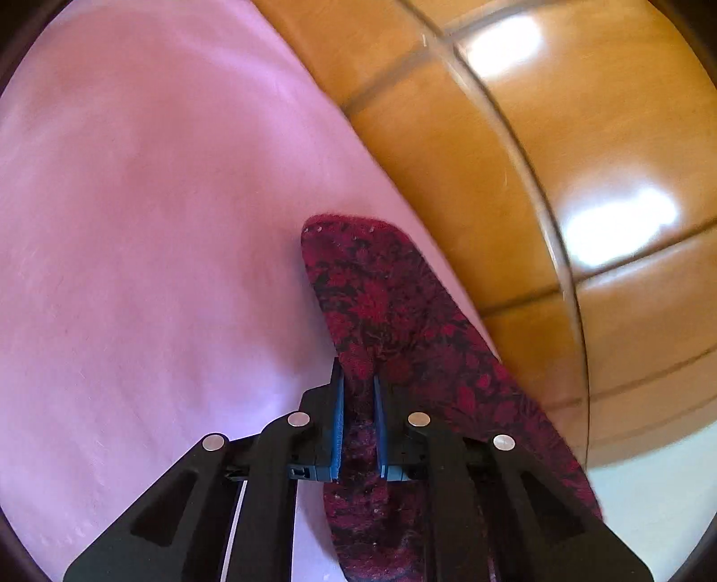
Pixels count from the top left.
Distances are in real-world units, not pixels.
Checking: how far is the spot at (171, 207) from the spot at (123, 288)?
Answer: 1.8 inches
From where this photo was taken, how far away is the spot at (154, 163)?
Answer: 3.8 inches
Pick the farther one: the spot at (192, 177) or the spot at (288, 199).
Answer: the spot at (288, 199)
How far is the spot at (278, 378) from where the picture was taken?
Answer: 4.7 inches
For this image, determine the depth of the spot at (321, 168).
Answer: 7.7 inches
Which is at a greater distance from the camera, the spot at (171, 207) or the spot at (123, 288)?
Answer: the spot at (171, 207)
